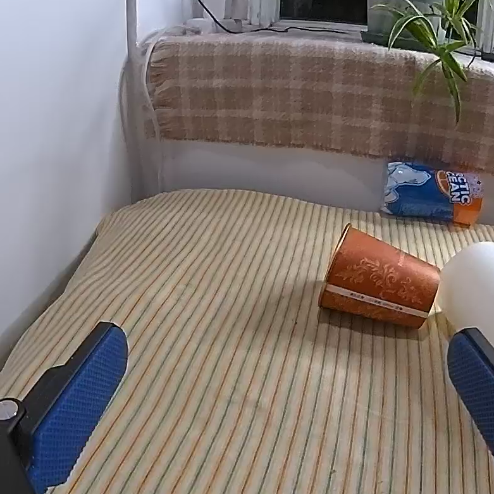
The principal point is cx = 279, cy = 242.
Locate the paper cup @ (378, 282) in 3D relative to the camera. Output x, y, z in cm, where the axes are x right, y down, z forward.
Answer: [6.9, 4.6, 28.0]
